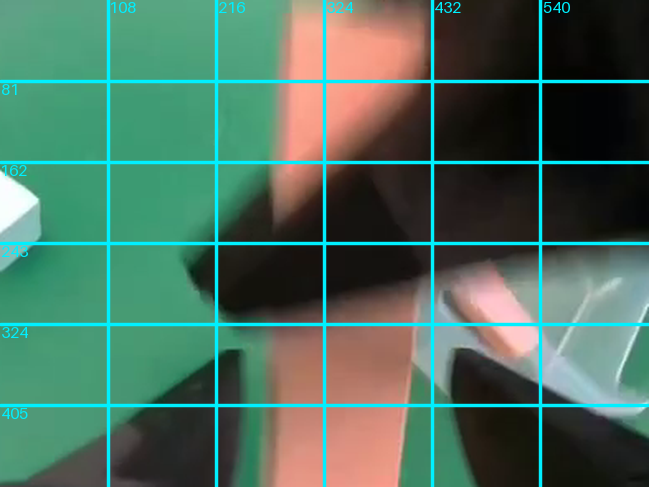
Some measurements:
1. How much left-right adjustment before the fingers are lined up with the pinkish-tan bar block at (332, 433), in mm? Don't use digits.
Two millimetres left
